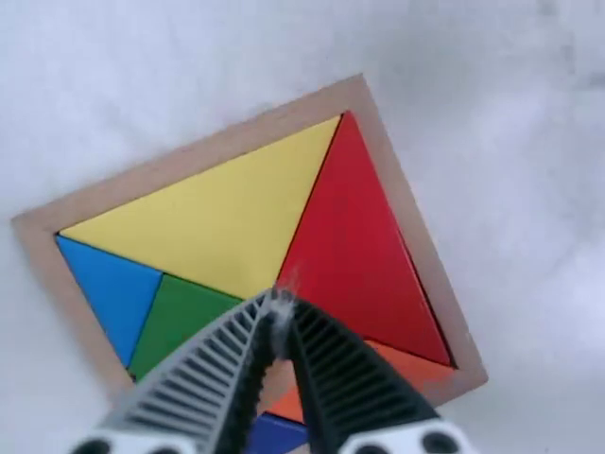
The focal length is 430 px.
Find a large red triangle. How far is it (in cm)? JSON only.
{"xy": [354, 241], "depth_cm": 14.7}
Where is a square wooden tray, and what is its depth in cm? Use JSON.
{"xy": [383, 130], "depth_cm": 14.8}
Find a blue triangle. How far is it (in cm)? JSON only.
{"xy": [113, 288], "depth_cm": 13.8}
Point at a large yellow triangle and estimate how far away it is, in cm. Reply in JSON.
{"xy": [217, 218], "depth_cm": 14.1}
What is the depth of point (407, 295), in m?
0.15
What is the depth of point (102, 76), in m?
0.14
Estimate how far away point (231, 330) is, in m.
0.11
